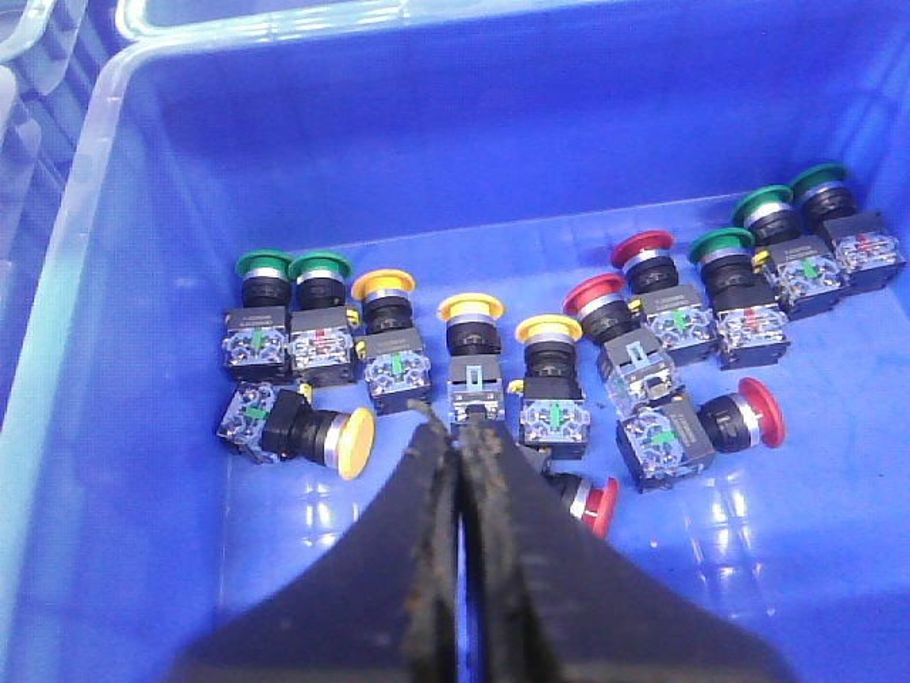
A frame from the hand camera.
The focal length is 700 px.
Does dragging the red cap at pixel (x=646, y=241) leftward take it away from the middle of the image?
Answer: no
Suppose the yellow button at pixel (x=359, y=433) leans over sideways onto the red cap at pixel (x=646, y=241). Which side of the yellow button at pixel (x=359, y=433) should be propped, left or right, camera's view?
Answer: right
